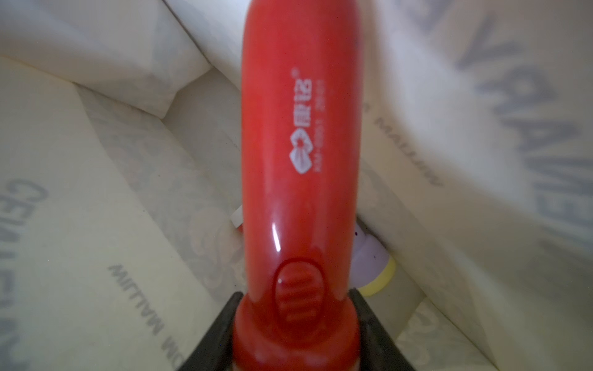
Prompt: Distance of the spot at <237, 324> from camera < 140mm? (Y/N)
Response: Y

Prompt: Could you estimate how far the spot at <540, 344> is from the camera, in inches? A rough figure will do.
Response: 4in from the camera.

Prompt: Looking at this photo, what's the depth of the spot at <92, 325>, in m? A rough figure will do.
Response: 0.09m or so.

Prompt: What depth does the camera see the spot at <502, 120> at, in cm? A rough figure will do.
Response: It's about 5cm away.

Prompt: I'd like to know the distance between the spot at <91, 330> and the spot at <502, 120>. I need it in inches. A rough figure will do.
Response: It's about 6in.

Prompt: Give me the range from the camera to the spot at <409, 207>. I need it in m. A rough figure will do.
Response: The spot at <409, 207> sits about 0.13m away.

